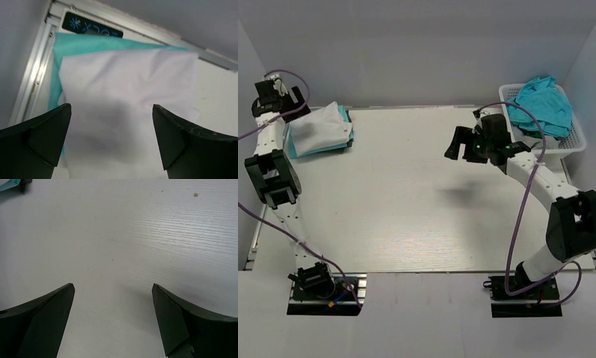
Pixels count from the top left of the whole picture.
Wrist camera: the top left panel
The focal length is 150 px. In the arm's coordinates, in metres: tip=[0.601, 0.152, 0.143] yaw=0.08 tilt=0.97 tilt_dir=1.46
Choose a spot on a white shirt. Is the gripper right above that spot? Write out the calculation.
White shirt: at (126, 97)
Going straight down, the gripper lands at: (99, 104)
Gap right in the image ≈ 0.042 m
Gap up in the image ≈ 0.012 m
Image right, in the arm's axes = (cos(yaw), sin(yaw)) = (cos(0.08), sin(0.08)) = (0.997, 0.080)
Image up, in the arm's axes = (-sin(yaw), cos(yaw)) = (-0.080, 0.997)
Move = gap right × image right + gap up × image up = 0.042 × (0.997, 0.080) + 0.012 × (-0.080, 0.997) = (0.041, 0.015) m
New position = tip + move = (0.601, 0.152) + (0.041, 0.015) = (0.642, 0.167) m
Length of the move = √(0.041² + 0.015²) = 0.044 m
Lined up (within 0.02 m)? 0.044 ≥ 0.02, so no
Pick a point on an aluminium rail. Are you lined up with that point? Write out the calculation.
Aluminium rail: at (32, 85)
Going straight down, the gripper lands at: (99, 104)
Gap right in the image ≈ -0.113 m
Gap up in the image ≈ 0.031 m
Image right, in the arm's axes = (cos(yaw), sin(yaw)) = (cos(0.08), sin(0.08)) = (0.997, 0.080)
Image up, in the arm's axes = (-sin(yaw), cos(yaw)) = (-0.080, 0.997)
Move = gap right × image right + gap up × image up = -0.113 × (0.997, 0.080) + 0.031 × (-0.080, 0.997) = (-0.115, 0.022) m
New position = tip + move = (0.601, 0.152) + (-0.115, 0.022) = (0.486, 0.174) m
Length of the move = √((-0.115)² + 0.022²) = 0.117 m
Lined up (within 0.02 m)? 0.117 ≥ 0.02, so no
